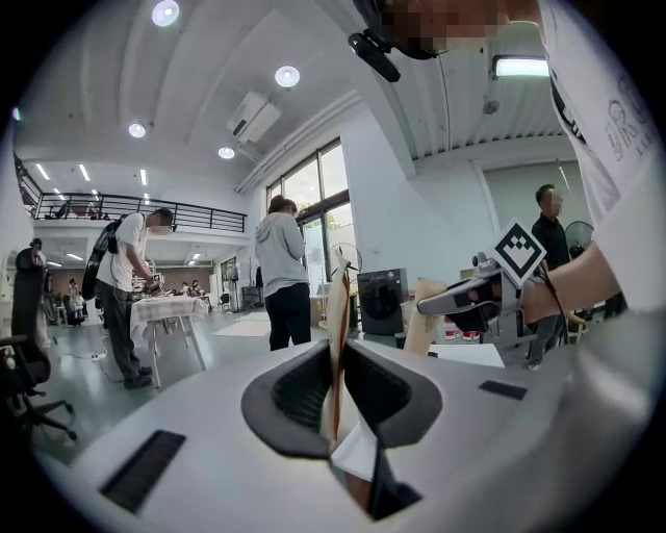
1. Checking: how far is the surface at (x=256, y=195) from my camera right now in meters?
Roughly 5.0 m.
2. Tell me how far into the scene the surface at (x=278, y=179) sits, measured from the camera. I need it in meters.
Roughly 4.8 m.
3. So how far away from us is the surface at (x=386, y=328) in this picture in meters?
Roughly 1.8 m.
